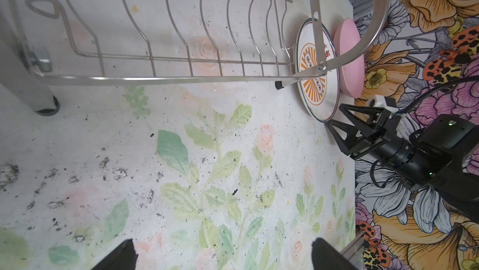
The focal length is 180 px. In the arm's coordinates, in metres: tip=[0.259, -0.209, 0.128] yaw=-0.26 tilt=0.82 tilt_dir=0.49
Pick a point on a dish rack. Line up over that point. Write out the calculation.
Dish rack: pixel (18, 64)
Spot straight below the gripper: (152, 206)
Error right in the image ≈ -0.080 m
Error up in the image ≈ 0.079 m
Image right, in the arm's axes = (cos(yaw), sin(yaw)) = (cos(-0.26), sin(-0.26)) = (0.966, -0.257)
Image up, in the arm's axes = (-sin(yaw), cos(yaw)) = (0.257, 0.966)
Move = error right × image right + error up × image up = -0.080 × (0.966, -0.257) + 0.079 × (0.257, 0.966) = (-0.057, 0.097) m
Target = tip + move = (0.259, -0.209) + (-0.057, 0.097) = (0.202, -0.112) m
Length of the move = √((-0.057)² + 0.097²) = 0.113 m
Lined up to begin with (within 0.02 m)? 0.113 ≥ 0.02, so no
